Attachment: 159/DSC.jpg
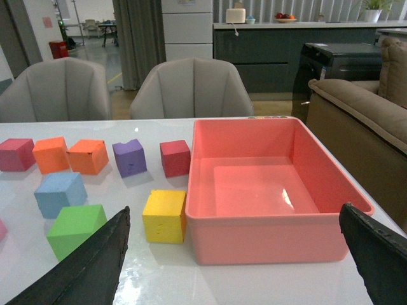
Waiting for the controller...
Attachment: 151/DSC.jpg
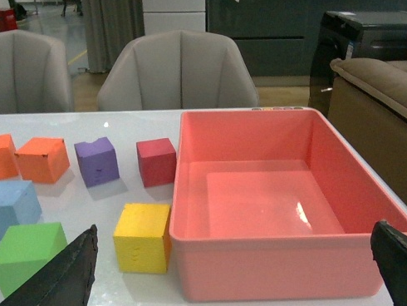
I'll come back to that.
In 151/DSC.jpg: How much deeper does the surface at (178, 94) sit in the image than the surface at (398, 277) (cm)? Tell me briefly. Something like 98.7 centimetres.
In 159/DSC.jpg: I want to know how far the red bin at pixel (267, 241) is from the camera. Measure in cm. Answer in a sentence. That's 34.4 centimetres.
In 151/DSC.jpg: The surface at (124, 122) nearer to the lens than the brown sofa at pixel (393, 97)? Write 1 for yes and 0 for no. 1
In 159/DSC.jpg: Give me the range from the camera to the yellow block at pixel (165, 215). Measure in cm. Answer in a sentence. Its depth is about 38.0 centimetres.
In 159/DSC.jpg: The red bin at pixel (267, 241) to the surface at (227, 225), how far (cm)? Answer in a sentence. I'd say 6.4 centimetres.
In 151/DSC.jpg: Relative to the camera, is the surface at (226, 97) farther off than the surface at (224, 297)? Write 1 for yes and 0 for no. 1
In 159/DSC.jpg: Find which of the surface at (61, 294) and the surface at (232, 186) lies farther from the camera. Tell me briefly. The surface at (232, 186), I'd say.
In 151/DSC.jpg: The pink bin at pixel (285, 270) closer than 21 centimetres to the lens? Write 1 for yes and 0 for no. 0
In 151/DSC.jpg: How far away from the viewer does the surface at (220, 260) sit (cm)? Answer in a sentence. I'd say 33.2 centimetres.
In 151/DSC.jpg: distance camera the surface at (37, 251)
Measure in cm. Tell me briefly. Roughly 35.5 centimetres from the viewpoint.
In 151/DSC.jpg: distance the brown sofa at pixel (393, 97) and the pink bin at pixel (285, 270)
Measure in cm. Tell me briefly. approx 115.6 centimetres
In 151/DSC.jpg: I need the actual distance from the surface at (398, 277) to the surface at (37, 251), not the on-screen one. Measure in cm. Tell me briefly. approx 36.4 centimetres
